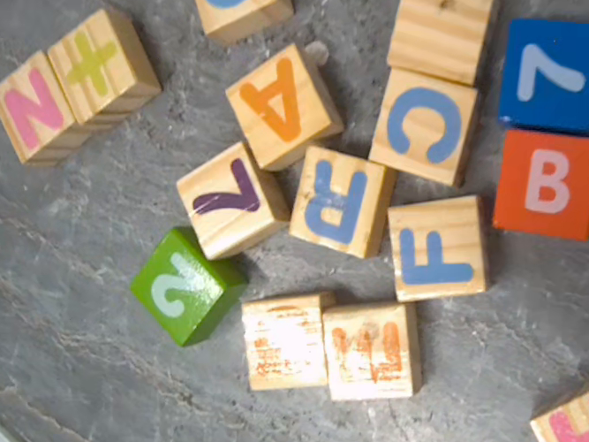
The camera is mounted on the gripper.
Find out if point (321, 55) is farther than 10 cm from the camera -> yes
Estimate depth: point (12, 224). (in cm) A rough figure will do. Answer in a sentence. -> Along the camera's viewing axis, point (12, 224) is 28 cm out.
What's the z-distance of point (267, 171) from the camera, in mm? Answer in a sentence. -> Point (267, 171) has a depth from the camera of 222 mm.
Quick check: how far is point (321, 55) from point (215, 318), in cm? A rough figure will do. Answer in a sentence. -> Point (321, 55) and point (215, 318) sit about 10 cm from each other.
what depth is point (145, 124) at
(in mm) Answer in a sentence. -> Measured from the camera, point (145, 124) is 254 mm away.
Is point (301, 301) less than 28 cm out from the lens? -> yes
